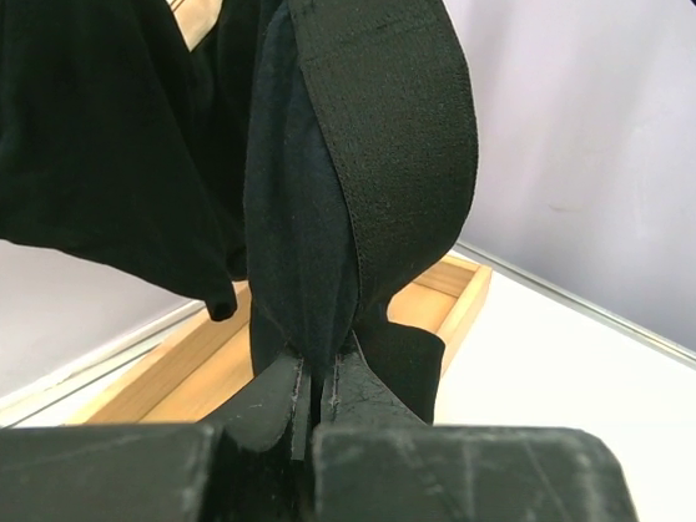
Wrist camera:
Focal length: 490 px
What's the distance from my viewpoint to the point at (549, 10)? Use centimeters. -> 54.3 cm
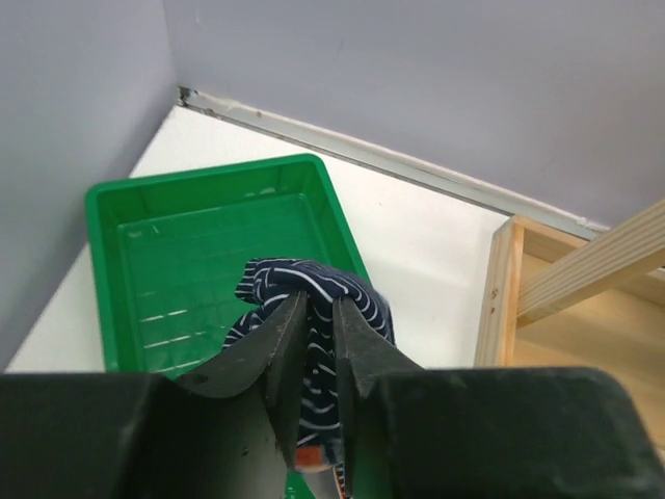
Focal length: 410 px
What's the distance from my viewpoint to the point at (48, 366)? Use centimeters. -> 37.3 cm
